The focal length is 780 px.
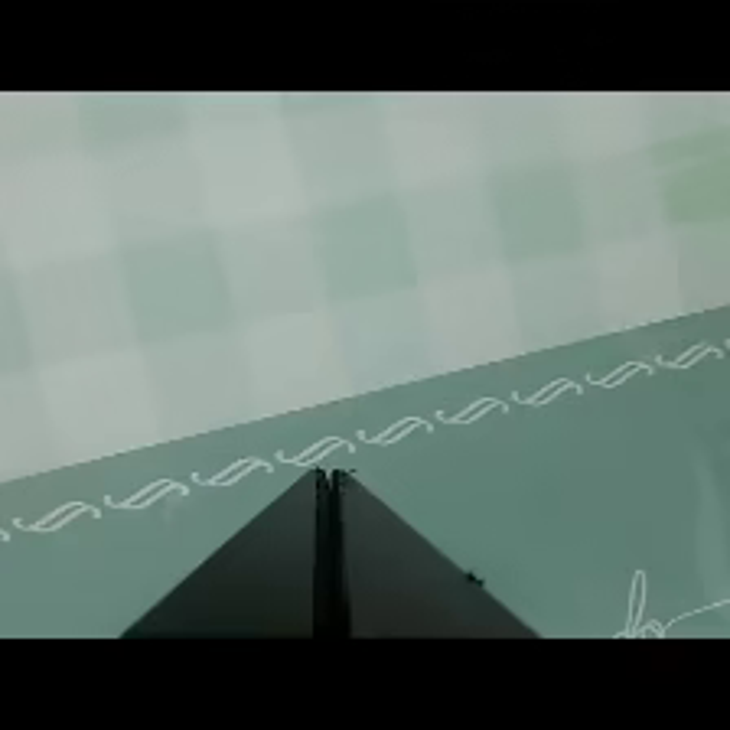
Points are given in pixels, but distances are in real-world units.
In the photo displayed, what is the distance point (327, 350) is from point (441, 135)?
0.341 ft

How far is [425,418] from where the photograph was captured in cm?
33.3

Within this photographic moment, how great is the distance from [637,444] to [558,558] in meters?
0.062

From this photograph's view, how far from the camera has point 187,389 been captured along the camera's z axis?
31.5 centimetres

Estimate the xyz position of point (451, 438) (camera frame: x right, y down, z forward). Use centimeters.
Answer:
(4.7, 2.6, 33.5)

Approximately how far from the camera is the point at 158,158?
311mm

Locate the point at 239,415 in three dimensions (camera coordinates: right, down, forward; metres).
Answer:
(-0.041, 0.015, 0.319)

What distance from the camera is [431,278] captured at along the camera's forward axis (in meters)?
0.333

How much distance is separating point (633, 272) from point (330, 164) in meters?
0.144

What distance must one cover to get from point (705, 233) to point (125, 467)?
0.275m

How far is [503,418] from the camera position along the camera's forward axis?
0.339 metres

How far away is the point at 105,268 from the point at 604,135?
22.2 cm

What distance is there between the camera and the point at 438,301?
0.333 m

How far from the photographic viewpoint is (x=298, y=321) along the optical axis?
1.058 feet

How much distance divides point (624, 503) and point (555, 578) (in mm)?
46

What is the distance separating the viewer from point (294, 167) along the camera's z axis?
32.1cm

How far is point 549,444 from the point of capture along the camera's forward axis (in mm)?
343

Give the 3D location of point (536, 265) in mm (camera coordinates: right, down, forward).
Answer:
(85, -49, 341)
